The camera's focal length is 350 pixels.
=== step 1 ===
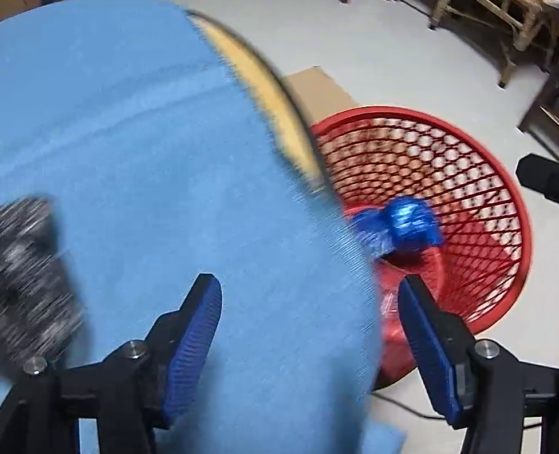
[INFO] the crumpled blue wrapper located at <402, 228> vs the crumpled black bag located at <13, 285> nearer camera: crumpled black bag
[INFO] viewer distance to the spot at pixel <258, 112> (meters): 0.245
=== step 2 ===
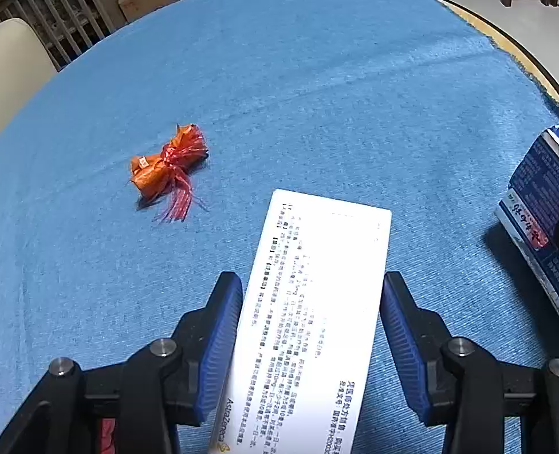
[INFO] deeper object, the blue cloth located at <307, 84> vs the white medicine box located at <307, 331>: blue cloth
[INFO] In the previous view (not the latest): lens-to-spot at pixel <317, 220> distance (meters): 0.202
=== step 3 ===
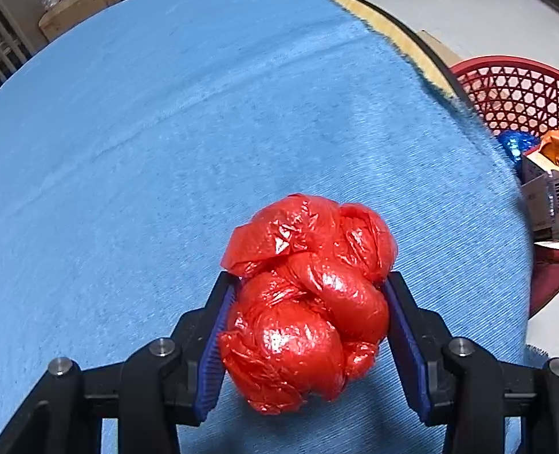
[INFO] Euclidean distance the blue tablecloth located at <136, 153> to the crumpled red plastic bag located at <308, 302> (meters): 0.230
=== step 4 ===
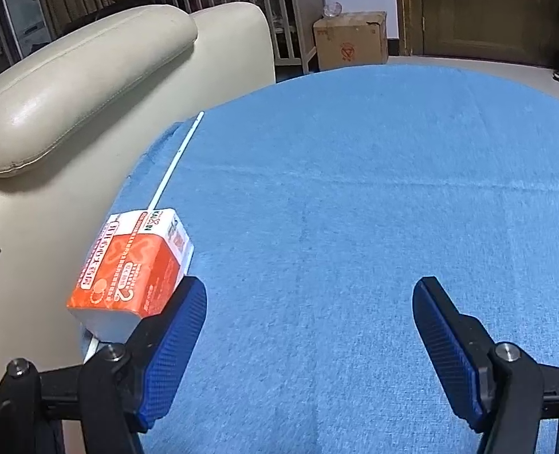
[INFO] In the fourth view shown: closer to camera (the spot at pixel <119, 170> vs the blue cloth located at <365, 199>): blue cloth located at <365, 199>
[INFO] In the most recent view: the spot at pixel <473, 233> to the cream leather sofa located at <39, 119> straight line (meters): 0.538
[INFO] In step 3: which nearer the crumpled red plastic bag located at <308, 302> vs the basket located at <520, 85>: crumpled red plastic bag
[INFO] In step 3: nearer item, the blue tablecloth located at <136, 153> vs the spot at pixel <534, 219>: spot at pixel <534, 219>
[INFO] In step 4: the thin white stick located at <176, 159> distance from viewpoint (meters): 0.559
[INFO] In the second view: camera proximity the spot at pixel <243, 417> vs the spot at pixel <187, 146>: spot at pixel <243, 417>
